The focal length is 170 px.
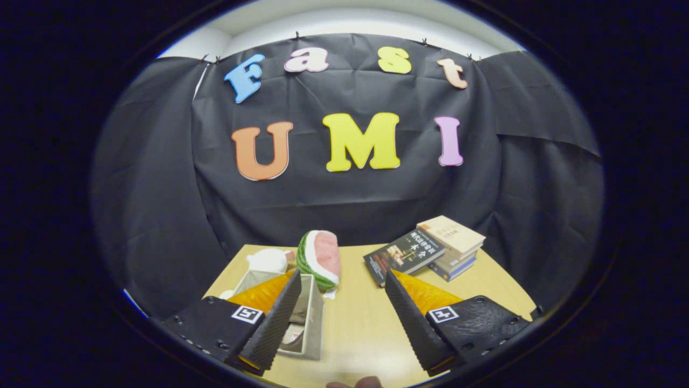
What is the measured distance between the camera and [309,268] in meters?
0.478

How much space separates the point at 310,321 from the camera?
26.2 cm

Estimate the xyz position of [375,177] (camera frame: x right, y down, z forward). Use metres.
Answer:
(0.121, -0.106, 0.806)

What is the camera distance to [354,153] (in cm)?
77.3

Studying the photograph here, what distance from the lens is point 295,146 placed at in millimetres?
751

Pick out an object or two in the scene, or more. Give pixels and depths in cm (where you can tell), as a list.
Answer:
- yellow-wood table (360, 328)
- dark-covered book (405, 254): 56.1 cm
- watermelon-slice plush (322, 258): 51.3 cm

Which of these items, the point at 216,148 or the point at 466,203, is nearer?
the point at 216,148

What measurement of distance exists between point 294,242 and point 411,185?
2.256ft

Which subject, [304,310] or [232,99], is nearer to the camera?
[304,310]

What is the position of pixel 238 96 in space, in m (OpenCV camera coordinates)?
(-0.611, -0.634, 0.638)

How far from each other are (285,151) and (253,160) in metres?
0.173

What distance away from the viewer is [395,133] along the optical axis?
2.473ft

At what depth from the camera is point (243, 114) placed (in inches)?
26.76

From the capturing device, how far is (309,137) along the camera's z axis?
0.745 meters

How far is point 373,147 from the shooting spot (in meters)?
0.772

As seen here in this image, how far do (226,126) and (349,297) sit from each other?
42.04 inches

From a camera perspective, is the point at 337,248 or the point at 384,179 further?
the point at 384,179

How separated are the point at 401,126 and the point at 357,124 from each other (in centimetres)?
21.4
